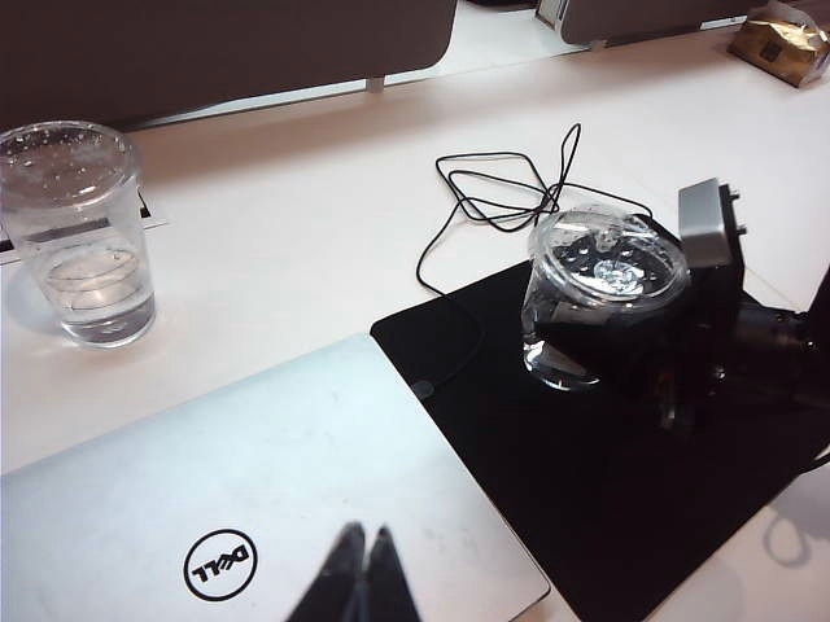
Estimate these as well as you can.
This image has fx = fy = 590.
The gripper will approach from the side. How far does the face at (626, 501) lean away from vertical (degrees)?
89°
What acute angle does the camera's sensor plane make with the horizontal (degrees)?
42°
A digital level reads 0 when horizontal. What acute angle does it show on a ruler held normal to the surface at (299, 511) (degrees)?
89°
